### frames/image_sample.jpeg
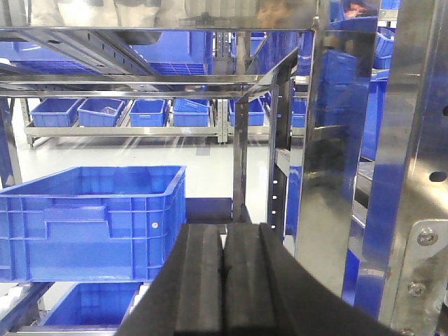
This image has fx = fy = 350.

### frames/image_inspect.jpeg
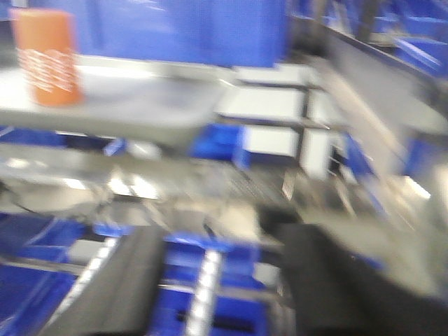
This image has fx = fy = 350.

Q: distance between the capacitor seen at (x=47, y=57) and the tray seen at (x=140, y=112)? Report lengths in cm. 9.4 cm
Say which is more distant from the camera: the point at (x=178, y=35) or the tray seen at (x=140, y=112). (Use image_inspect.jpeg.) the point at (x=178, y=35)
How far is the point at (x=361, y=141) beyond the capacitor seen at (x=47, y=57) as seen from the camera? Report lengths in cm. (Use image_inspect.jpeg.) 5.9 cm
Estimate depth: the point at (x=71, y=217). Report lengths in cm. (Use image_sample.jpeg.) 60.3 cm
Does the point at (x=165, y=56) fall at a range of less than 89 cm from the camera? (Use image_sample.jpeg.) yes
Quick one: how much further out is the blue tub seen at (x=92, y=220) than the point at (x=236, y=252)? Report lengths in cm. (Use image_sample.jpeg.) 50.4 cm
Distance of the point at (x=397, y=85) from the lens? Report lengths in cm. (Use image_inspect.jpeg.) 39.2 cm
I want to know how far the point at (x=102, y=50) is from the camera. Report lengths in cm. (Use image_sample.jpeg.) 44.5 cm
